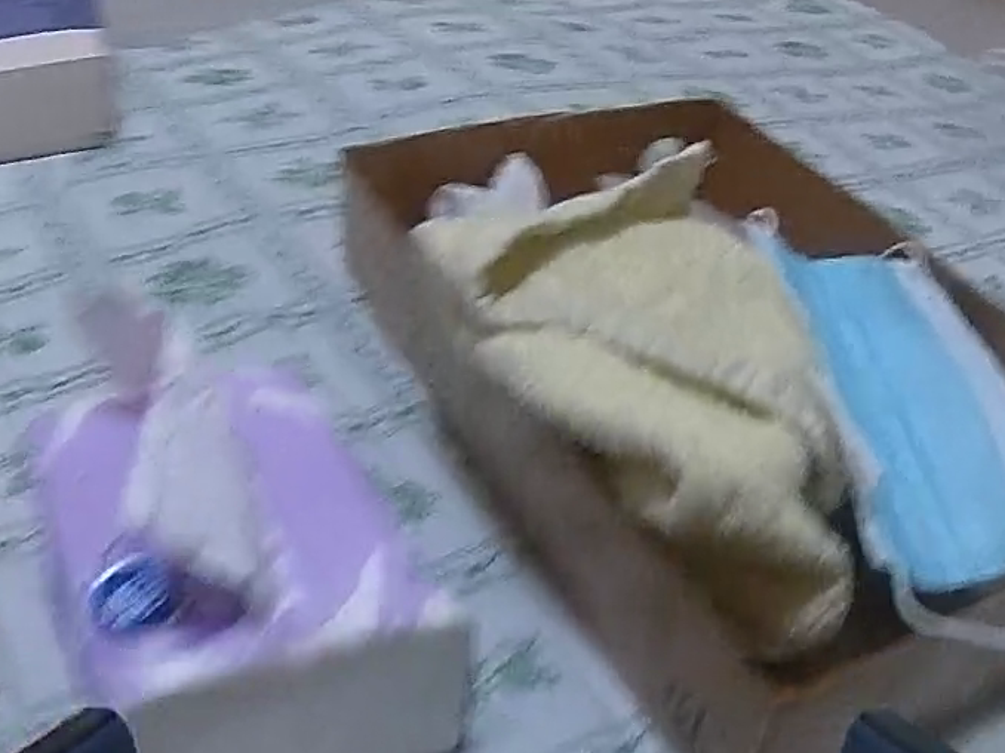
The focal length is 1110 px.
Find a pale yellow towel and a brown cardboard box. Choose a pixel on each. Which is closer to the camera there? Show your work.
Pale yellow towel: pixel (633, 319), depth ≈ 35.1 cm
Brown cardboard box: pixel (756, 734), depth ≈ 28.0 cm
Comparison: 28.0 < 35.1
Closer to the camera: brown cardboard box
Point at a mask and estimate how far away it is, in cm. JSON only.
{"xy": [962, 500], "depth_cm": 34.6}
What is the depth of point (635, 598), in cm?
32.6
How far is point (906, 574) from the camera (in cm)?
32.4
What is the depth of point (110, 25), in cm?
80.3
